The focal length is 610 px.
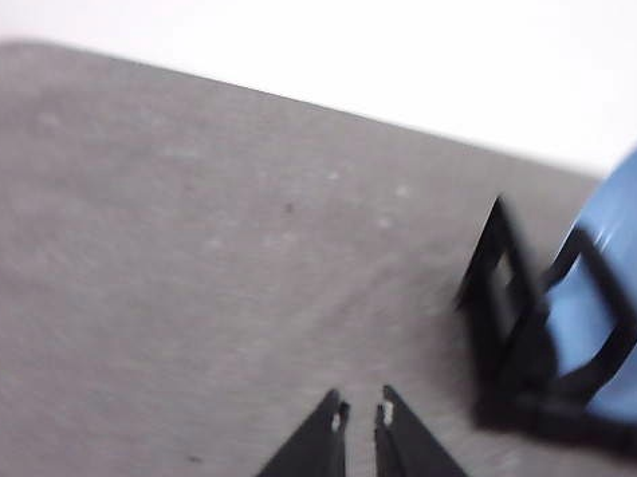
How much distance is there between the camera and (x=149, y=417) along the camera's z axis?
0.892 ft

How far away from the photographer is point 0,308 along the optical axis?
315 millimetres

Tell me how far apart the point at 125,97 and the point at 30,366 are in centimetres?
39.4

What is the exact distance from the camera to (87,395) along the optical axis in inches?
10.87

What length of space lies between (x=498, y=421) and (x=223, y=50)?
0.530m

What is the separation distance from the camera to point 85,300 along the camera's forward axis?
0.333 m

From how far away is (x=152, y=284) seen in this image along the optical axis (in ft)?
1.172

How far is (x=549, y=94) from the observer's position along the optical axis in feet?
2.203

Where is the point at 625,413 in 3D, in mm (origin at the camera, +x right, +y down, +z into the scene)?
(148, 85, 284)

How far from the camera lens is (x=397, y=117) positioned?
0.705 metres

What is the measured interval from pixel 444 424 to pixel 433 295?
121 millimetres

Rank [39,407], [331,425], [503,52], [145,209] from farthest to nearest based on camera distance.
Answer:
[503,52]
[145,209]
[39,407]
[331,425]

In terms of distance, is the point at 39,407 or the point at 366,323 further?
the point at 366,323

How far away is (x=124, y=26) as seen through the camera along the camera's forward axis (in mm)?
695

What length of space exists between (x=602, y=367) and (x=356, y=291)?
0.156m

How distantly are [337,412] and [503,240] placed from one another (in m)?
0.261

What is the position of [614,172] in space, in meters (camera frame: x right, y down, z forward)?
(0.189, -0.043, 0.381)

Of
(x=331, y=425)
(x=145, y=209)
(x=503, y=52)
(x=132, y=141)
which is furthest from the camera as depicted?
(x=503, y=52)

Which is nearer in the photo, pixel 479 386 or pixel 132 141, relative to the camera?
pixel 479 386

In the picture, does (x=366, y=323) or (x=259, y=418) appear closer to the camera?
(x=259, y=418)

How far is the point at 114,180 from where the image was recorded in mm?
461

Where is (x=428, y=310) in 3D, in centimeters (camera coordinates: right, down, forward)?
(7.2, 4.7, 39.2)

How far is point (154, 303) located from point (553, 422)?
222mm
